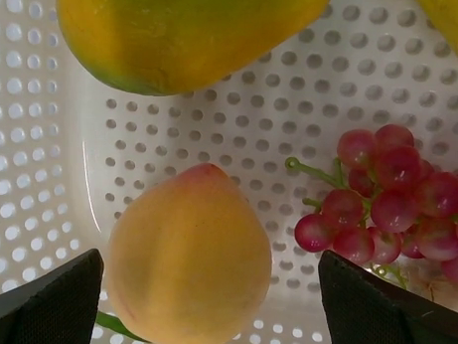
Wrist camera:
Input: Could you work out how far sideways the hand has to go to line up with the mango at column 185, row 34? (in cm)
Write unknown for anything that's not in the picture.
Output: Left by 0.8 cm.
